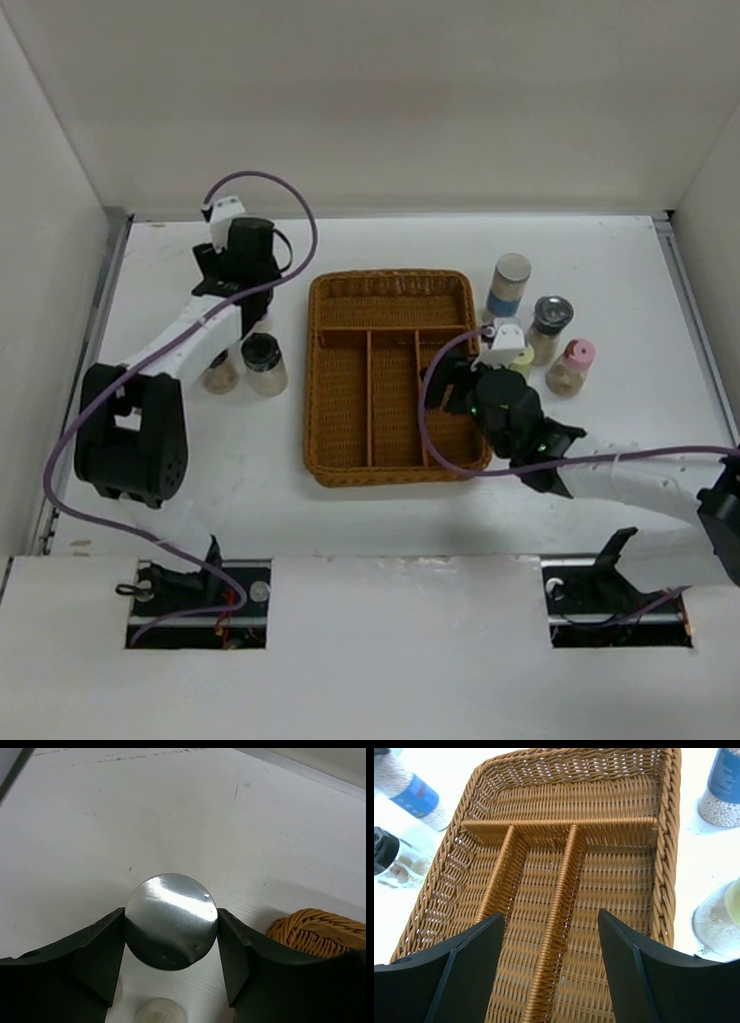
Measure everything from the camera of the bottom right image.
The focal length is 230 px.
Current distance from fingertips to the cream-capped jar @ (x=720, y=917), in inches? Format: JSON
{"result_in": 5.1}

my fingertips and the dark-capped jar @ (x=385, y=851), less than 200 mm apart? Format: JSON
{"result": false}

